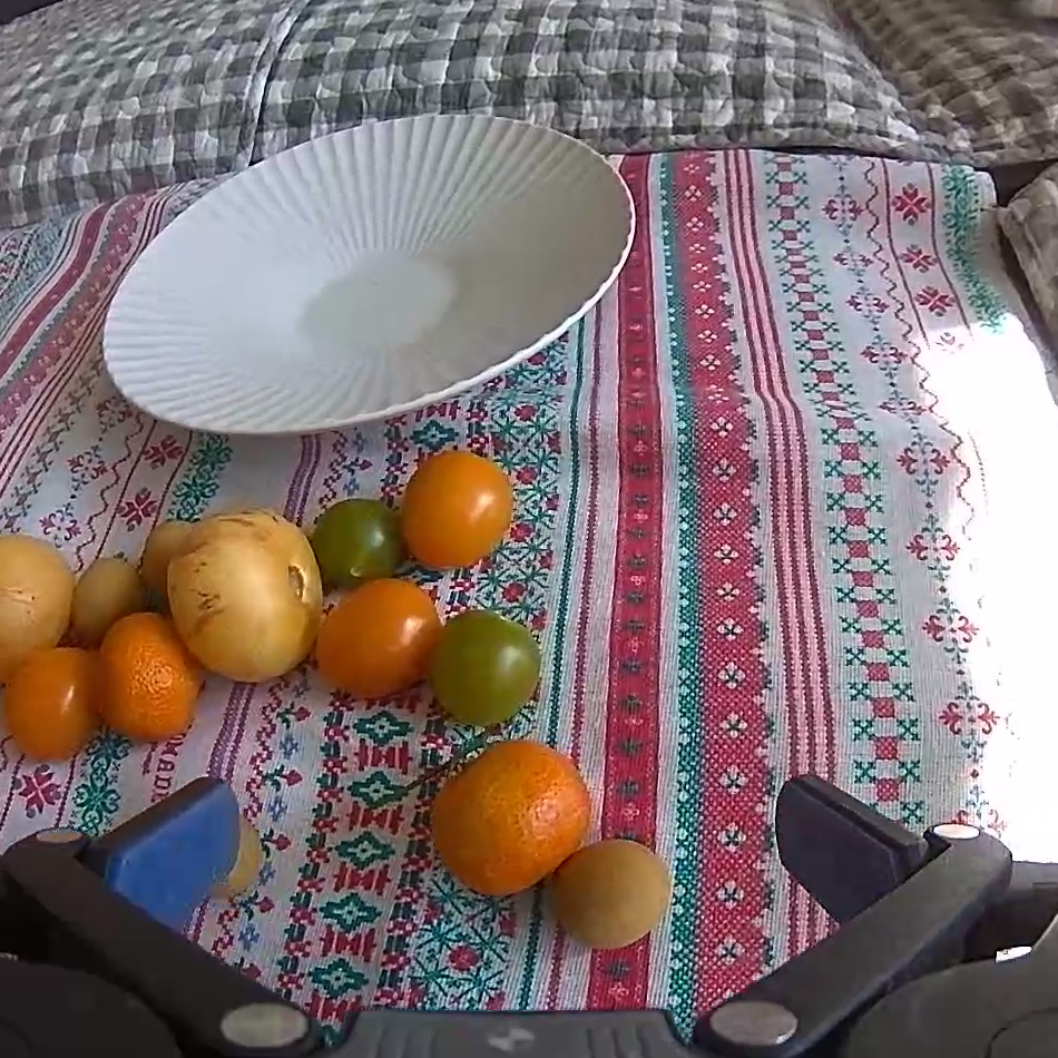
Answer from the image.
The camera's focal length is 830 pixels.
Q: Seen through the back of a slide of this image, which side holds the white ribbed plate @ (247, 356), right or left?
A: right
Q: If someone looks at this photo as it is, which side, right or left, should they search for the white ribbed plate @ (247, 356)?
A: left
